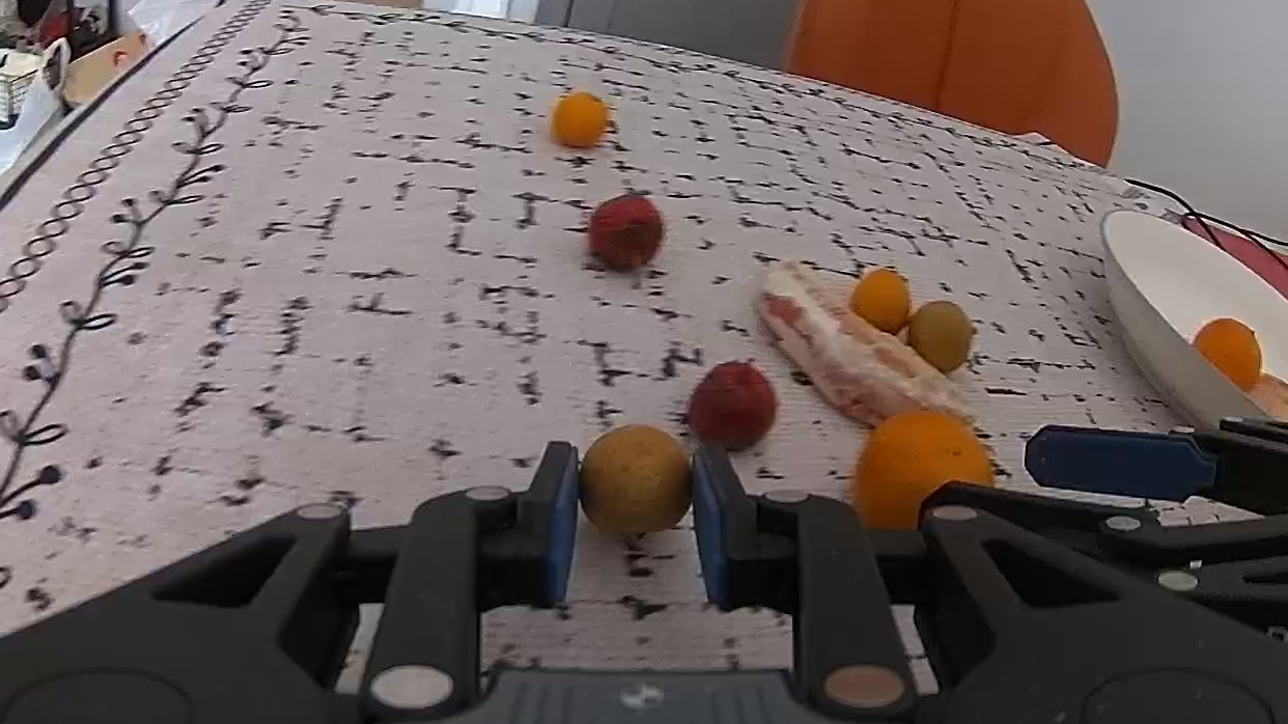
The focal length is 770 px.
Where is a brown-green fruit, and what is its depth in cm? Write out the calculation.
Location: (633, 477)
Opposite edges: (632, 425), (637, 532)
Size in the image = √((637 - 632)² + (532 - 425)²) = 107 px
Physical size ≈ 2.1 cm
Depth = focal length · physical size / size in the image = 770 · 2.1 / 107 = 15.1 cm
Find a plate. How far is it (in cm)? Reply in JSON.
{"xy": [1174, 281], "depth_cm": 37.2}
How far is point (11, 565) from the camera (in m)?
0.116
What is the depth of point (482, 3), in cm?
157.1
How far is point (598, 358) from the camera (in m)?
0.222
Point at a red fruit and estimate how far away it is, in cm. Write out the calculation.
Location: (736, 402)
Opposite edges: (697, 387), (772, 425)
Size in the image = √((772 - 697)² + (425 - 387)²) = 84 px
Physical size ≈ 2.3 cm
Depth = focal length · physical size / size in the image = 770 · 2.3 / 84 = 21.1 cm
